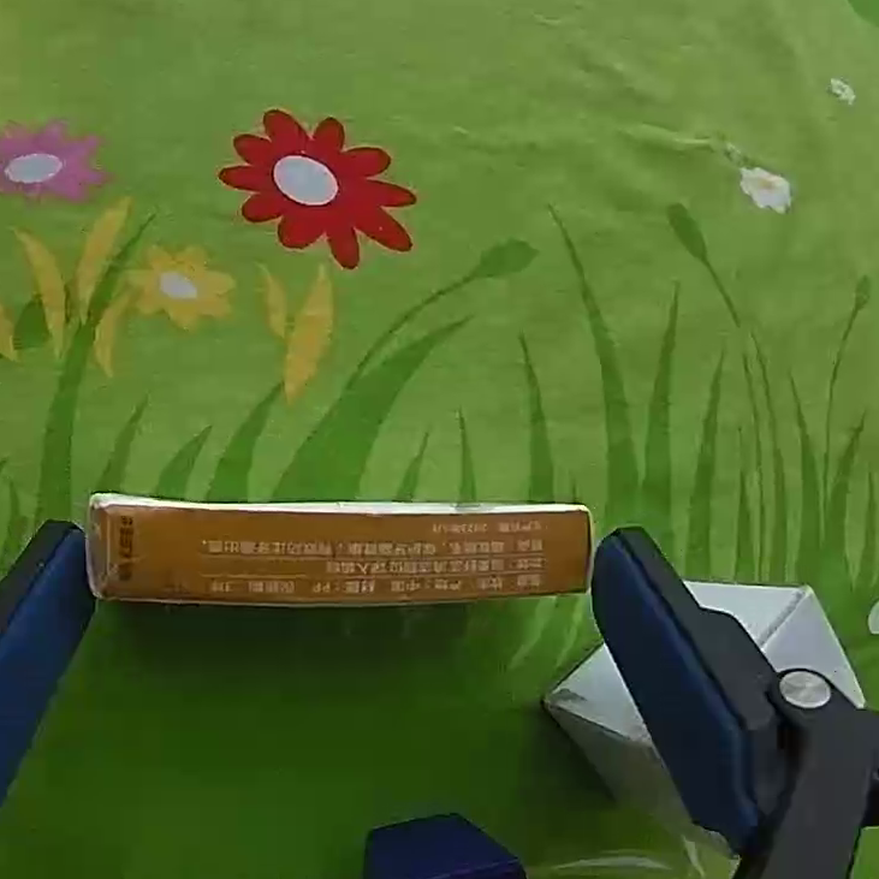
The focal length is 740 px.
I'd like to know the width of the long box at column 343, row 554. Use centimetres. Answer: Approximately 1.6 centimeters.
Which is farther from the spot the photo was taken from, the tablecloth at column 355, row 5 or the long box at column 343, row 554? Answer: The tablecloth.
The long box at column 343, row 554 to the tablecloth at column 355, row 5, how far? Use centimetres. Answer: Approximately 12.9 centimeters.
